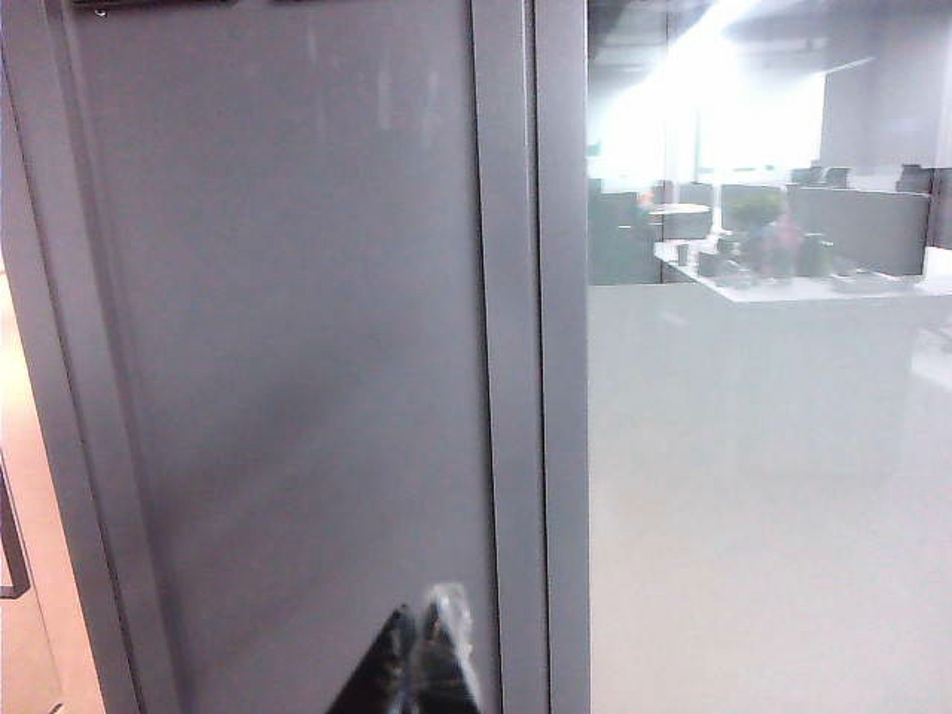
What about the grey vertical frame post seen at 567,565, within 20 cm of the jaw tips? (Y/N)
N

